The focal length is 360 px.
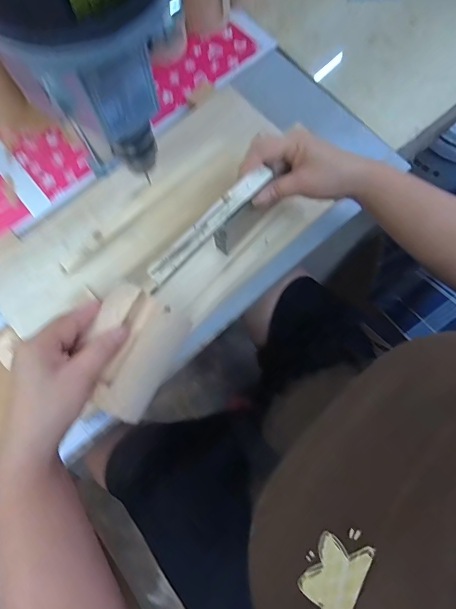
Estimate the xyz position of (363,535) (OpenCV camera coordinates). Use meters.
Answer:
(0.071, 0.121, 0.190)

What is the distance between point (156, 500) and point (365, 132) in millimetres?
588

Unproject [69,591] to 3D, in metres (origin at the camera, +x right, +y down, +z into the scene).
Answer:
(-0.099, 0.178, 0.226)

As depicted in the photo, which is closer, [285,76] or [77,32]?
[77,32]

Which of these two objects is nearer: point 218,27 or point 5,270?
point 5,270

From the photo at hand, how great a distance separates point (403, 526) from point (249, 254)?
28.5 cm

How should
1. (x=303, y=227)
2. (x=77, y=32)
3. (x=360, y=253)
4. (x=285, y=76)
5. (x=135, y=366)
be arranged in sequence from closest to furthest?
(x=77, y=32), (x=135, y=366), (x=303, y=227), (x=285, y=76), (x=360, y=253)

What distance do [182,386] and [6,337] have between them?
2.259ft

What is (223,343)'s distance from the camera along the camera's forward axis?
1.07 m

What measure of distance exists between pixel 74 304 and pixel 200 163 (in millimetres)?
225

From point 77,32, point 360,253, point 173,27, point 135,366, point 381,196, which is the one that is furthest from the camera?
point 360,253

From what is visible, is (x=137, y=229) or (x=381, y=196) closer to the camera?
(x=381, y=196)

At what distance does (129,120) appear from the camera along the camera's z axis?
0.23m

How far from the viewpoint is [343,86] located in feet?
1.66

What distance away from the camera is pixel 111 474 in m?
0.55

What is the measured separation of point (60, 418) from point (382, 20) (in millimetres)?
639

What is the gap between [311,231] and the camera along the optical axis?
443 mm

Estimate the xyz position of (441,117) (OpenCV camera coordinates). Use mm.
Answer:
(288, -253, 491)

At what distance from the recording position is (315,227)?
17.37 inches

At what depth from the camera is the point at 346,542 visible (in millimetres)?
193

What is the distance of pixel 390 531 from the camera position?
17.9 cm

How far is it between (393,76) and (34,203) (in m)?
0.51

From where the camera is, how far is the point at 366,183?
1.109 ft
